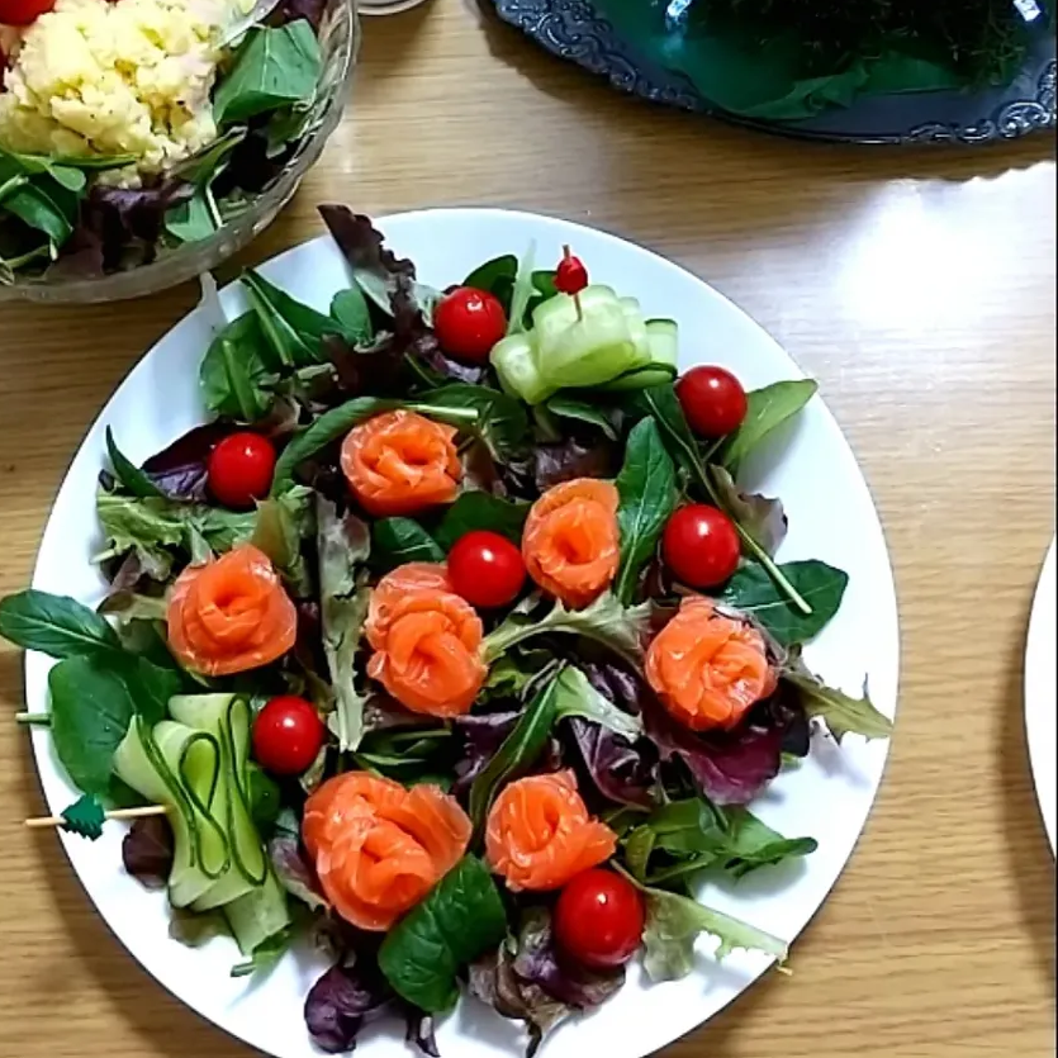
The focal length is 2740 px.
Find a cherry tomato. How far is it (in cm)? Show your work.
Pixel: (598, 919)
Edges: (596, 968), (602, 871)
Size in pixels = sqrt((602 - 596)^2 + (968 - 871)^2) = 97 px
Real size ≈ 2.9 cm
Depth = focal length * real size / size in pixels = 2740 * 2.9 / 97 = 81.9 cm
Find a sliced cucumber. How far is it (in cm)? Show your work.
Pixel: (188, 797)
Edges: (157, 725), (208, 891)
Size in pixels = sqrt((208 - 157)^2 + (891 - 725)^2) = 174 px
Real size ≈ 5.2 cm
Depth = focal length * real size / size in pixels = 2740 * 5.2 / 174 = 81.9 cm
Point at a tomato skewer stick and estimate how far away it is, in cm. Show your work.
Pixel: (109, 815)
Edges: (24, 825), (166, 809)
Size in pixels = sqrt((166 - 24)^2 + (825 - 809)^2) = 143 px
Real size ≈ 4.3 cm
Depth = focal length * real size / size in pixels = 2740 * 4.3 / 143 = 82.4 cm
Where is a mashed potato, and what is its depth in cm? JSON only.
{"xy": [114, 66], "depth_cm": 85.7}
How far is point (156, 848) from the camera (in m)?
0.82
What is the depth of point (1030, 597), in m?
0.87
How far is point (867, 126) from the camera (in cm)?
91.4
